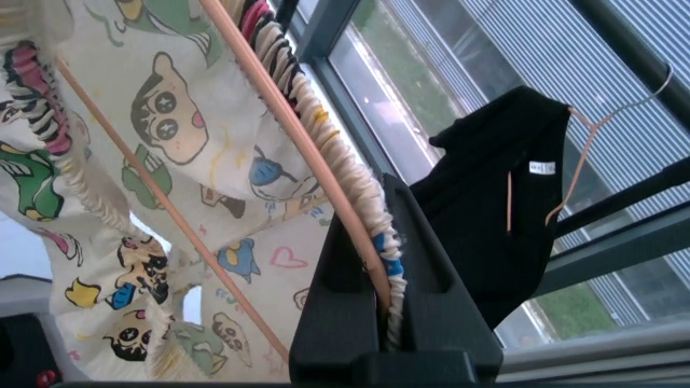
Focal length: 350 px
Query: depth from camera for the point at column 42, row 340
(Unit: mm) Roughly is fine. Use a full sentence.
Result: The picture puts the point at column 42, row 340 at a depth of 728 mm.
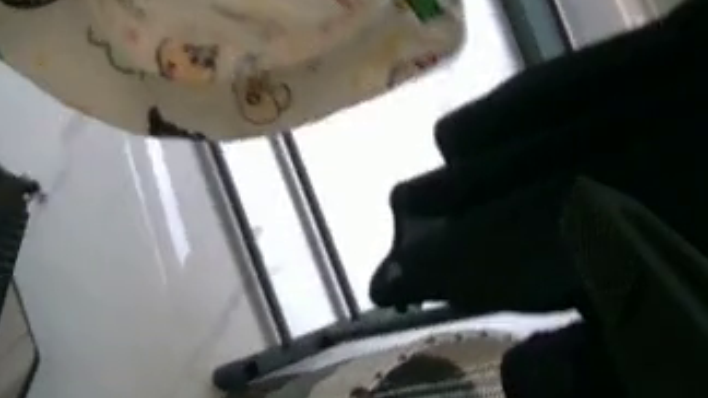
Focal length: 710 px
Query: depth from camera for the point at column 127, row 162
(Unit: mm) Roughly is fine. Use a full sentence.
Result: The picture puts the point at column 127, row 162 at a depth of 1117 mm.
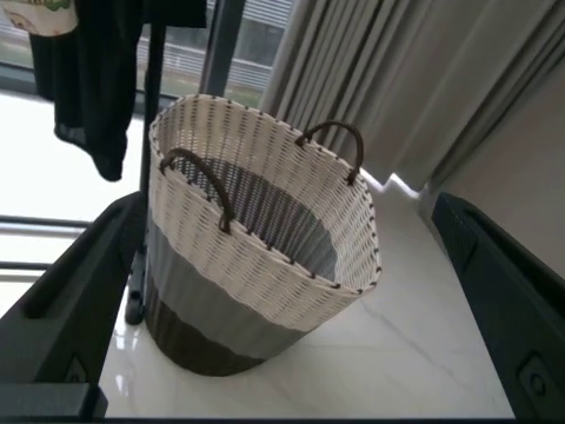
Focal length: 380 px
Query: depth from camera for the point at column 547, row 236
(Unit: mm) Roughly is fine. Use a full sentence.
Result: The picture puts the point at column 547, row 236 at a depth of 1190 mm.
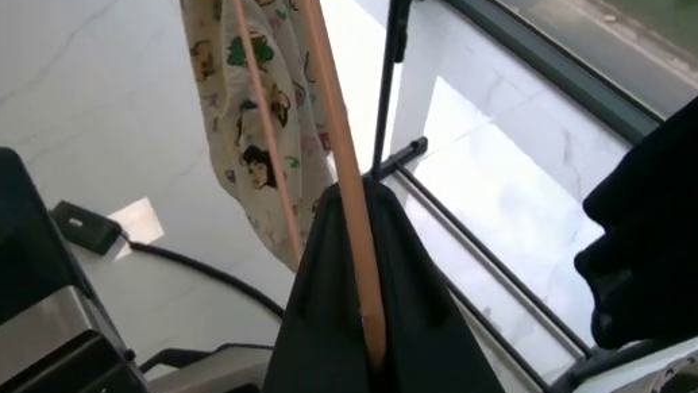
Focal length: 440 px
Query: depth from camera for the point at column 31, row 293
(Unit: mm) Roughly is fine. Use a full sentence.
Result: The picture puts the point at column 31, row 293 at a depth of 363 mm.
